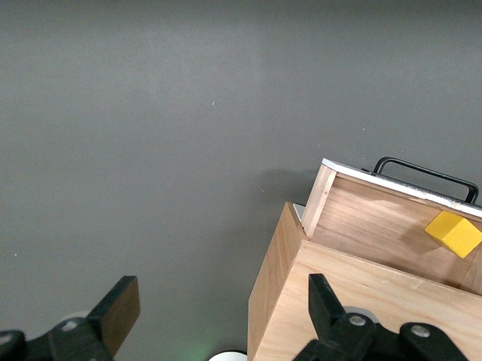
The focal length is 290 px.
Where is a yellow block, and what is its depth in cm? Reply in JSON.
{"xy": [450, 229], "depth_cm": 44.4}
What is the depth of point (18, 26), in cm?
56.4
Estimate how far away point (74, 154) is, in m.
0.622
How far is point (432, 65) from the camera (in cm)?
55.4
